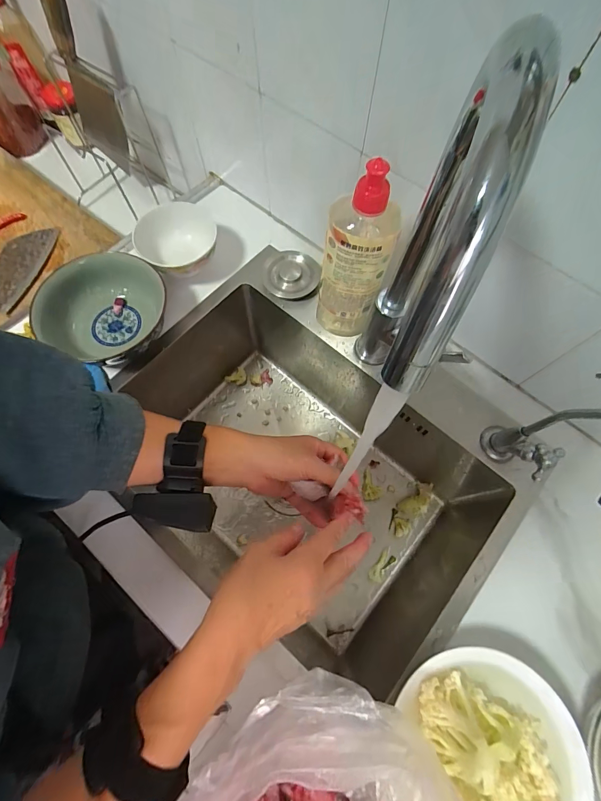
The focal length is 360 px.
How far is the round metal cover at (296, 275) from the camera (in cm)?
51.6
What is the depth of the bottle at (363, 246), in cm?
39.7
